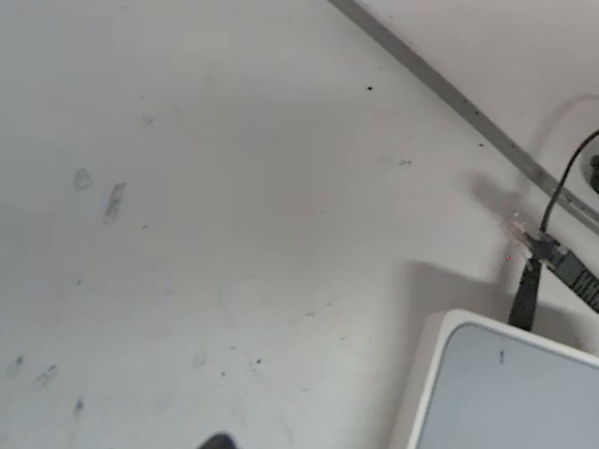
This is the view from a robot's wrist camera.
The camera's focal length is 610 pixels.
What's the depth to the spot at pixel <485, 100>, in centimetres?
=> 22.5
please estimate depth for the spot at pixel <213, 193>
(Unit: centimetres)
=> 21.4
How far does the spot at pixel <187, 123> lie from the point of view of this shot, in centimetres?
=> 21.6
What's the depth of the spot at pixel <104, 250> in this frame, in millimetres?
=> 210
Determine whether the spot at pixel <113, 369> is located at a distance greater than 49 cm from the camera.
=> no
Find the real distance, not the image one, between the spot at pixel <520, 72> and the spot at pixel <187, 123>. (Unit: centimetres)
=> 12.2
